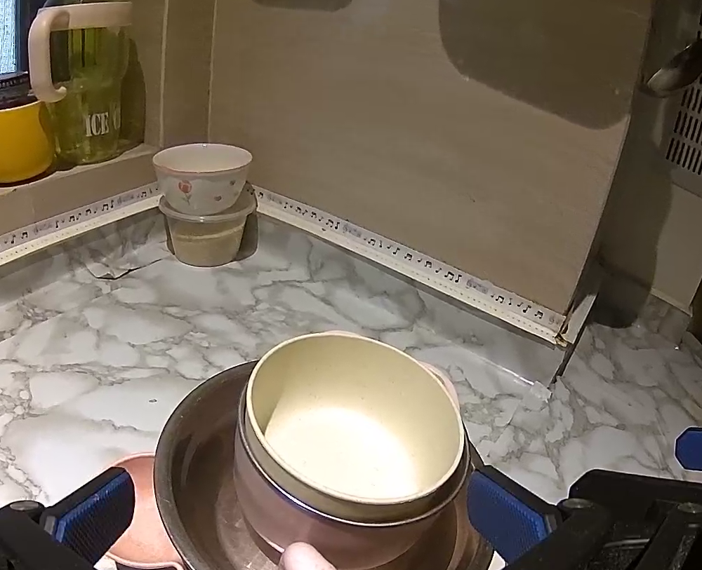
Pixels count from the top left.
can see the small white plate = False
nearest pick (the steel bowl @ (196, 476), the point at (128, 170)) = The steel bowl @ (196, 476)
far object the point at (187, 549) vs the point at (335, 2) = The point at (335, 2)
pixel of the marble counter = (140, 336)
nearer item, the point at (169, 365) vs the plastic tub = The point at (169, 365)
cream bowl (x, y) = (354, 423)
farther from lens, the point at (475, 214) or the point at (316, 529) = The point at (475, 214)
